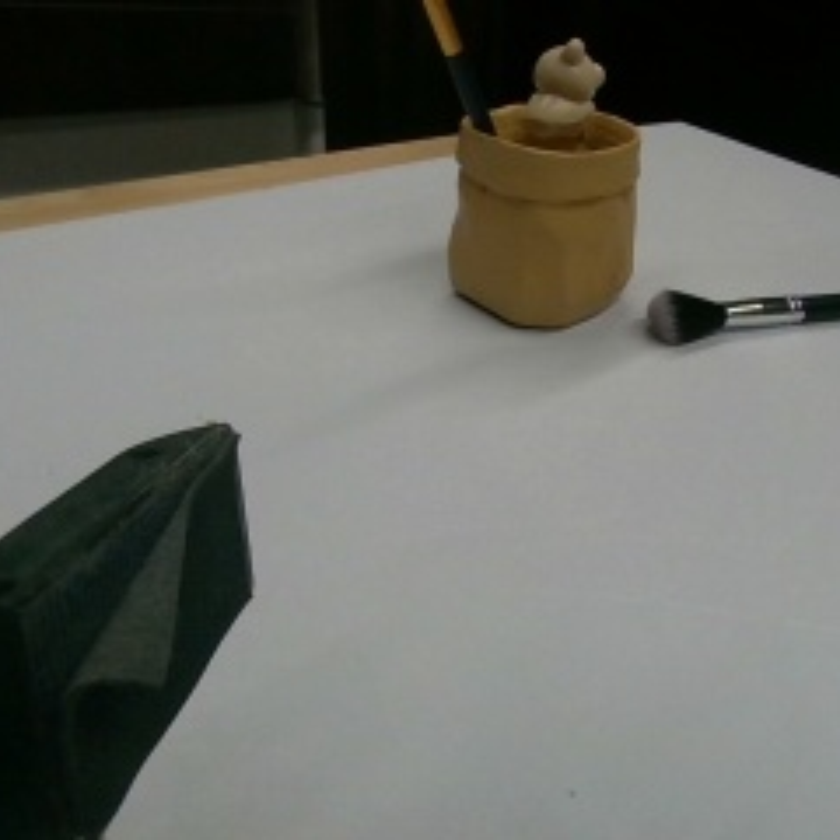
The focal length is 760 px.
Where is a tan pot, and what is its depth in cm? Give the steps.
Position in the image: (547, 201)
Endpoints: (535, 327), (549, 149)
Apparent size = √((549 − 535)² + (327 − 149)²) = 179 px
Actual size ≈ 7.4 cm
Depth = focal length × actual size / apparent size = 760 × 7.4 / 179 = 31.4 cm
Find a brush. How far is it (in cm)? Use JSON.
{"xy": [684, 320], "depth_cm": 32.7}
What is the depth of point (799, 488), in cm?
26.2
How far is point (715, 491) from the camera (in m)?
0.256
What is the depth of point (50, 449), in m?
0.236
